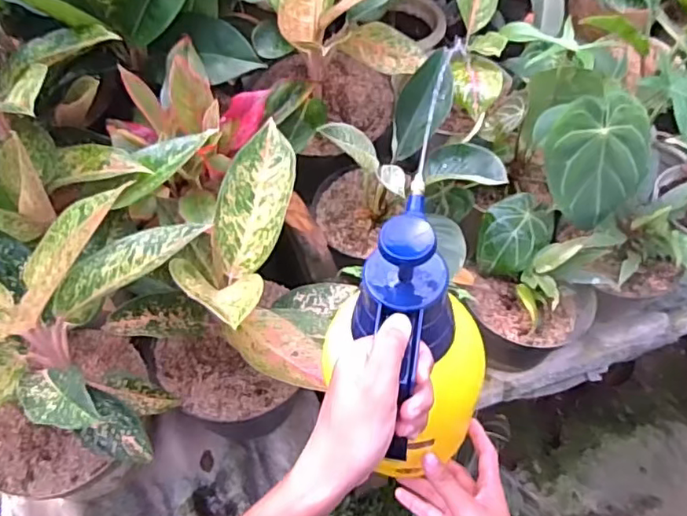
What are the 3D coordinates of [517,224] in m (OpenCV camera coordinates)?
(0.231, -0.044, 0.779)

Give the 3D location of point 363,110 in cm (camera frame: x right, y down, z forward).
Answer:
(3.1, -22.8, 90.8)

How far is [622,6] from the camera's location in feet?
3.418

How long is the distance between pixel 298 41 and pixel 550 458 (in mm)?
1073

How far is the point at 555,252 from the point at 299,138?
365mm

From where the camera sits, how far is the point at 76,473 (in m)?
0.694

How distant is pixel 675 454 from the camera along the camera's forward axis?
1401 millimetres

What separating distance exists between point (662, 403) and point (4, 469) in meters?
1.424

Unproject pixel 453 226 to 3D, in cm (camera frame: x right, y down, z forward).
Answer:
(13.8, -3.9, 73.1)

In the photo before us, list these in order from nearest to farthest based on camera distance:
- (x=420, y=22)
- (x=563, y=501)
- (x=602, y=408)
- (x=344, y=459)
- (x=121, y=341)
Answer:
1. (x=344, y=459)
2. (x=121, y=341)
3. (x=420, y=22)
4. (x=563, y=501)
5. (x=602, y=408)

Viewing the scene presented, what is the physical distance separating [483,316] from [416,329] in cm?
44.2

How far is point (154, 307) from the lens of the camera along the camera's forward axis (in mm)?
666

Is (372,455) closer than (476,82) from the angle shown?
Yes

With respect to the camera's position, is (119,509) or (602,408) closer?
(119,509)

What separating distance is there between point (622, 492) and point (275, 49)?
1204mm

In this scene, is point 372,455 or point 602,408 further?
point 602,408

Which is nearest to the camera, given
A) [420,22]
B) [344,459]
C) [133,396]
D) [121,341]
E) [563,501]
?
[344,459]

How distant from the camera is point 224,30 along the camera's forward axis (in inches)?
31.70

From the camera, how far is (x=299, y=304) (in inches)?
29.33

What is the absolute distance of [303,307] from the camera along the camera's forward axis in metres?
0.743

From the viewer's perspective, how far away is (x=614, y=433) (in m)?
1.416

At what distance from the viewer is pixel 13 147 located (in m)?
0.609

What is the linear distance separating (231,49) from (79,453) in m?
0.561
